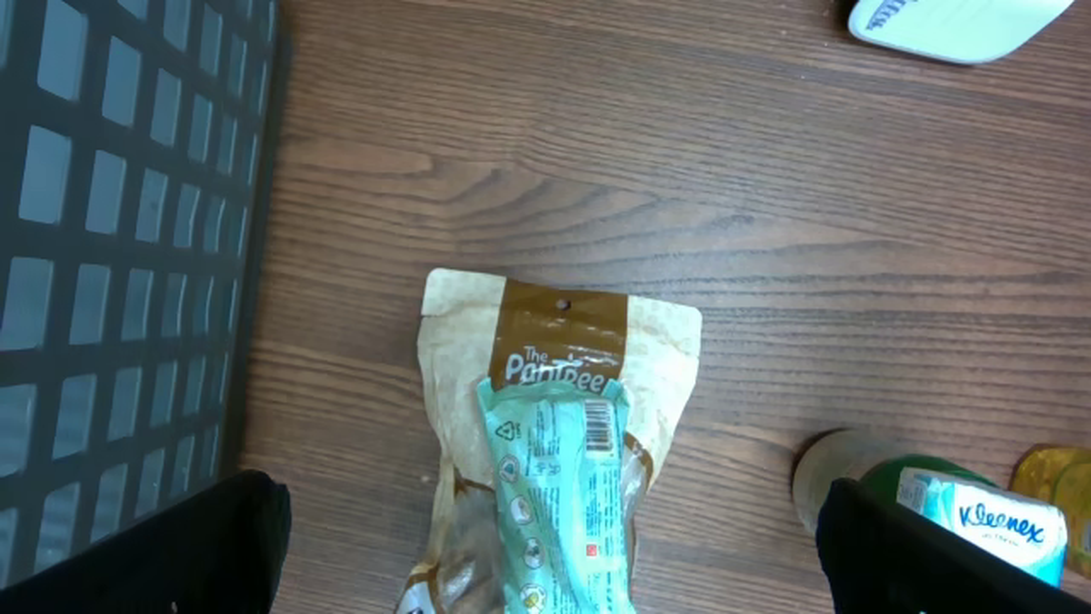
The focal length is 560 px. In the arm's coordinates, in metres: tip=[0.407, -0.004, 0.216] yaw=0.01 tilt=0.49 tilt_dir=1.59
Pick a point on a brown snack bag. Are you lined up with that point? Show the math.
Brown snack bag: at (517, 333)
Where the gripper would land: (547, 389)
Gap right in the image: about -0.016 m
Gap up in the image: about 0.028 m
Image right, in the arm's axes = (cos(yaw), sin(yaw)) = (cos(0.01), sin(0.01)) = (1.000, 0.010)
Image up, in the arm's axes = (-sin(yaw), cos(yaw)) = (-0.010, 1.000)
Move = gap right * image right + gap up * image up = -0.016 * (1.000, 0.010) + 0.028 * (-0.010, 1.000) = (-0.016, 0.028) m
Goal = tip + move = (0.407, -0.004) + (-0.016, 0.028) = (0.391, 0.024) m
Length of the move = sqrt((-0.016)^2 + 0.028^2) = 0.032 m
Lined up (within 0.02 m)? 0.032 >= 0.02, so no
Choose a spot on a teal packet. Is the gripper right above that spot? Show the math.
Teal packet: at (554, 425)
Where the gripper would land: (547, 389)
Gap right in the image: about 0.004 m
Gap up in the image: about -0.015 m
Image right, in the arm's axes = (cos(yaw), sin(yaw)) = (cos(0.01), sin(0.01)) = (1.000, 0.010)
Image up, in the arm's axes = (-sin(yaw), cos(yaw)) = (-0.010, 1.000)
Move = gap right * image right + gap up * image up = 0.004 * (1.000, 0.010) + (-0.015) * (-0.010, 1.000) = (0.004, -0.015) m
Goal = tip + move = (0.407, -0.004) + (0.004, -0.015) = (0.411, -0.019) m
Length of the move = sqrt(0.004^2 + (-0.015)^2) = 0.016 m
Lined up (within 0.02 m)? 0.016 < 0.02, so yes
